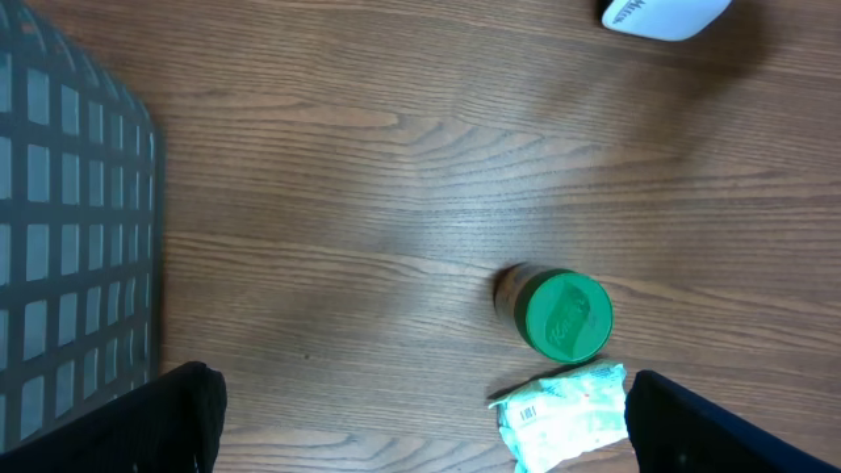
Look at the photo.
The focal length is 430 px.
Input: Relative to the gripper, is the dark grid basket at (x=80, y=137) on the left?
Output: Yes.
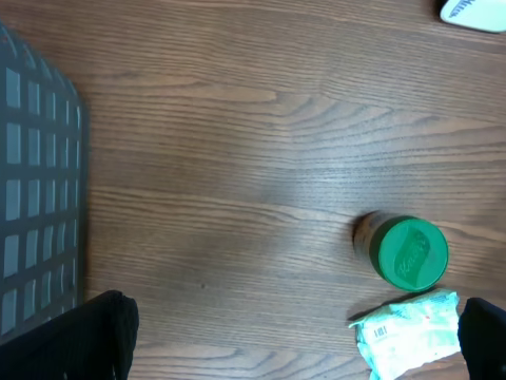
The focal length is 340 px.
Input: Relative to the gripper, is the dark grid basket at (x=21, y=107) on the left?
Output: Yes.
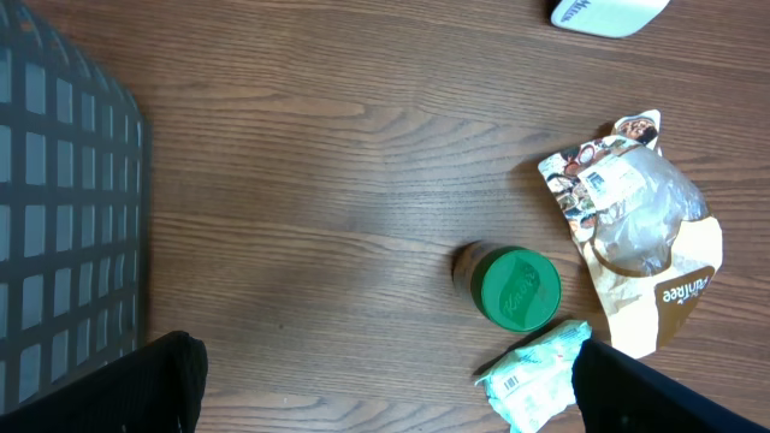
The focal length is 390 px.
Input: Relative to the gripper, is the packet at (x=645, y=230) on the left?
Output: No.
